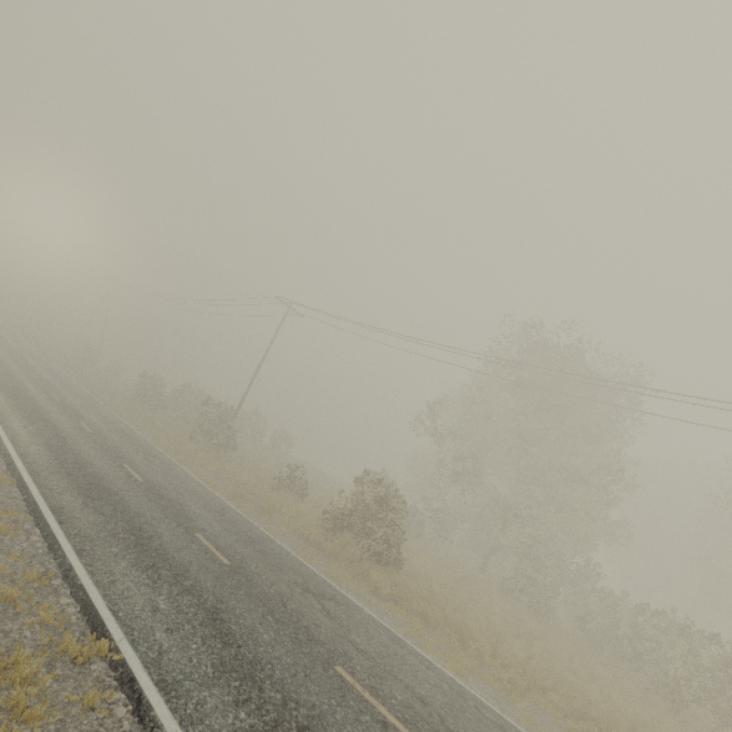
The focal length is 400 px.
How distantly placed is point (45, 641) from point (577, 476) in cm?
2090

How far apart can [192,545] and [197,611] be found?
10.3ft

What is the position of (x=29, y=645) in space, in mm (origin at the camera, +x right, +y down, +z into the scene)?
(-4974, 4148, 5703)

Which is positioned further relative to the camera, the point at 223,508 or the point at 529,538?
the point at 529,538

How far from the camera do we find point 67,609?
22.1 feet

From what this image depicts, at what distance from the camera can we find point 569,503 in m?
20.4

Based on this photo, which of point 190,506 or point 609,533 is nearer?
point 190,506

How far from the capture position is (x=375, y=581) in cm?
1414

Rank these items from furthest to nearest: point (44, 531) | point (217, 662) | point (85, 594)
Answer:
1. point (44, 531)
2. point (85, 594)
3. point (217, 662)

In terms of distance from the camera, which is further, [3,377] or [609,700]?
[3,377]

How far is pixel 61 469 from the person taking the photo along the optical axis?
1226 cm

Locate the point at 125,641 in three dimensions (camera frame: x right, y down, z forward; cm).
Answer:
(-395, 454, 635)

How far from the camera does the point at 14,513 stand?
29.0 feet

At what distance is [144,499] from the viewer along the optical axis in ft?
41.1

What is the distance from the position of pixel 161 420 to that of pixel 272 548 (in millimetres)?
19848

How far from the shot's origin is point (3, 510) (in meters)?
8.79

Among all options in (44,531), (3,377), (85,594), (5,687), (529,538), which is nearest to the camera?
(5,687)

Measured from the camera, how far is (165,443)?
23514mm

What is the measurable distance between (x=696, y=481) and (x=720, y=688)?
3093cm

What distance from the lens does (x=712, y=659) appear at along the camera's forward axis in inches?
543
